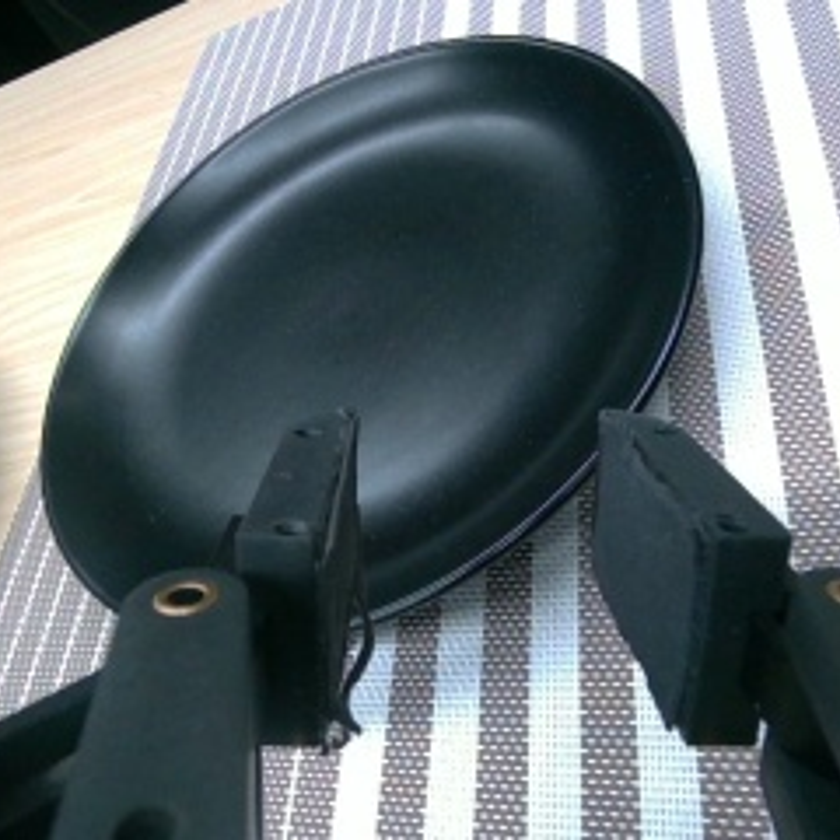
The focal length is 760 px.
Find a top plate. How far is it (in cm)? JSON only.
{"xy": [414, 260], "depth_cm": 24.6}
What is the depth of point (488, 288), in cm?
22.7
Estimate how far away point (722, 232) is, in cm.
20.6
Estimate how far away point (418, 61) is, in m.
0.27
